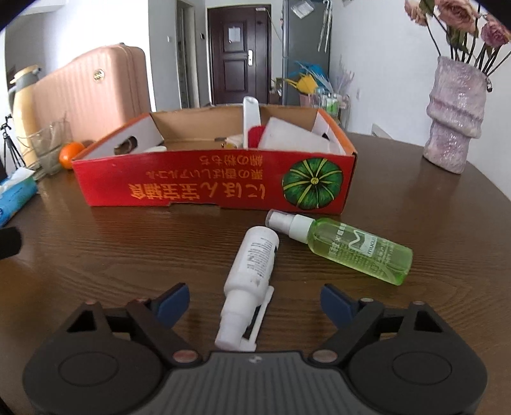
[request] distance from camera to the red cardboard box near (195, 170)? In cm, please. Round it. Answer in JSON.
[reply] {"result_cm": 22}
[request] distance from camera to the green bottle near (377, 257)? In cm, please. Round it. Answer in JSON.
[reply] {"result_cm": 16}
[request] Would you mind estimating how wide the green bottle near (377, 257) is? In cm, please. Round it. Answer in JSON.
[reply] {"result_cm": 3}
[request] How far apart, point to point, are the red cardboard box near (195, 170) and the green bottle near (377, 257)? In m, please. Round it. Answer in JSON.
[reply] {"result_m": 0.18}
